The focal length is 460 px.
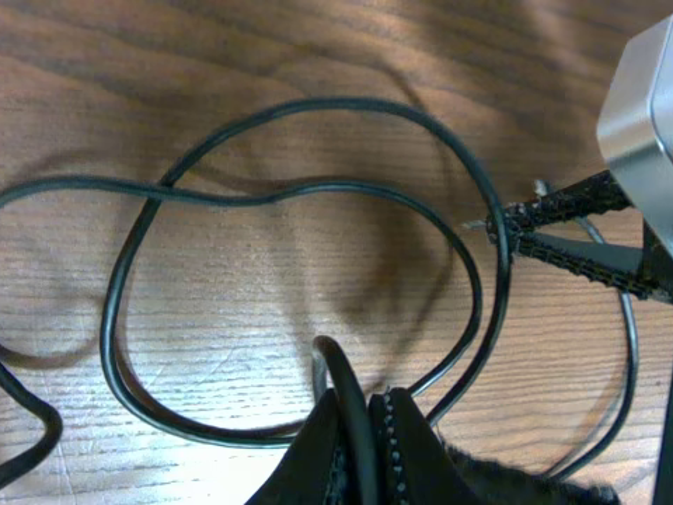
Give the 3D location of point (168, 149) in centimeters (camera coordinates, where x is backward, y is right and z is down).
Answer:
(-17.5, -6.2, -3.9)

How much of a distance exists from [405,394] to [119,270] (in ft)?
0.412

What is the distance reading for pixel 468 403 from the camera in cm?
21.9

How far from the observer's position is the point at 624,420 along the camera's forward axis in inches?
9.75

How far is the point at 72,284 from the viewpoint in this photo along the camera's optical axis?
16.9cm

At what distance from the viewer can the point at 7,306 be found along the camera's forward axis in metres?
0.164

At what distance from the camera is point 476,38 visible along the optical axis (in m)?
0.206

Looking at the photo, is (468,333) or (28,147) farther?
(468,333)

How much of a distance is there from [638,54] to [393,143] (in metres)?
0.125

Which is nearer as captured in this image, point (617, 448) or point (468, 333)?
point (468, 333)

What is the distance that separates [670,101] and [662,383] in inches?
10.19

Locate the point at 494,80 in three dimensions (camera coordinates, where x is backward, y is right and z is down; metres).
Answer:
(-0.210, 0.075, -0.081)

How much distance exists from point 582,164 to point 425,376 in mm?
136

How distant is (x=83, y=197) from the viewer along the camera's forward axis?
6.62 inches

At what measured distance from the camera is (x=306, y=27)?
7.28 inches

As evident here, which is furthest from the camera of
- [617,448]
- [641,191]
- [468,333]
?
[617,448]

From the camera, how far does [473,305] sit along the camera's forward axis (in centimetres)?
21.5

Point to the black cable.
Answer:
[265,197]
